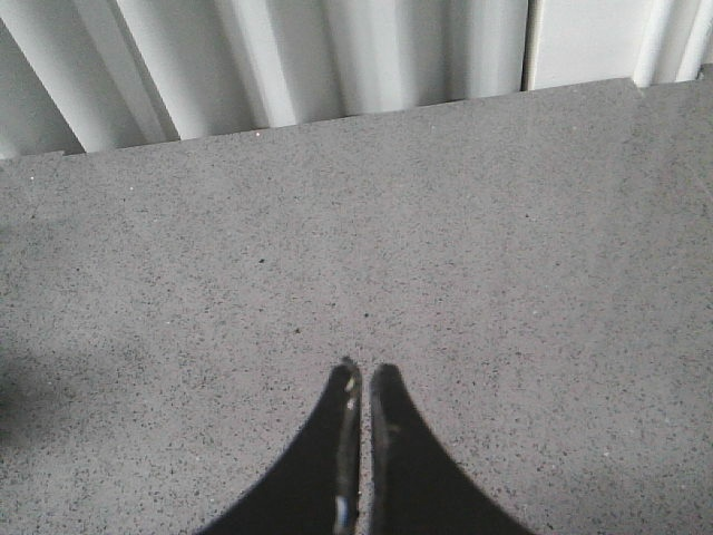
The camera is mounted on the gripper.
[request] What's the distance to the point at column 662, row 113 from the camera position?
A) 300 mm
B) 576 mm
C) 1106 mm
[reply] B
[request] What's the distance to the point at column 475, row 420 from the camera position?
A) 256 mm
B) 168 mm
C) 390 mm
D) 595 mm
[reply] C
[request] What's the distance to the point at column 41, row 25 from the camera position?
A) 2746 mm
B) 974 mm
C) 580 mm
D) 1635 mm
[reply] C
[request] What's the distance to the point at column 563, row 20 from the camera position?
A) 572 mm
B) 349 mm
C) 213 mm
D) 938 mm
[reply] A
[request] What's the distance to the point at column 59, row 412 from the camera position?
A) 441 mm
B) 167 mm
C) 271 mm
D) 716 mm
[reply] A
